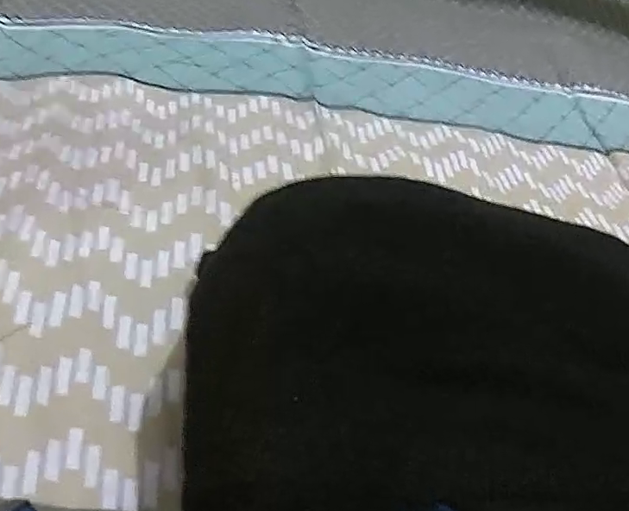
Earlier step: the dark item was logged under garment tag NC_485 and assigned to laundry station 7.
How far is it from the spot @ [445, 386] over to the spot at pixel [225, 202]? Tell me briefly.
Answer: About 17.0cm, straight-line.
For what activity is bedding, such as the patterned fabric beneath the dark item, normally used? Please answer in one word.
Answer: Sleeping
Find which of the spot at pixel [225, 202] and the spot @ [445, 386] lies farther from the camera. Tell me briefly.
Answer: I'd go with the spot at pixel [225, 202].
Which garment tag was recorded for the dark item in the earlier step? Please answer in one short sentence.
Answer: The recorded garment tag was NC_485.
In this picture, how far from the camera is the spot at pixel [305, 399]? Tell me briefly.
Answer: Its depth is about 13.4cm.
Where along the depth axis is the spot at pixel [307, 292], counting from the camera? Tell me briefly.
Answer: 15.0cm.
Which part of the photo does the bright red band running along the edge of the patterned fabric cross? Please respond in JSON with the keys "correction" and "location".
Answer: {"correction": "The band is pale teal, not bright red.", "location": "the upper part of the photo"}
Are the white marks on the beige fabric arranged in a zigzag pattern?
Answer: Yes, the white marks form zigzag rows across the beige fabric.
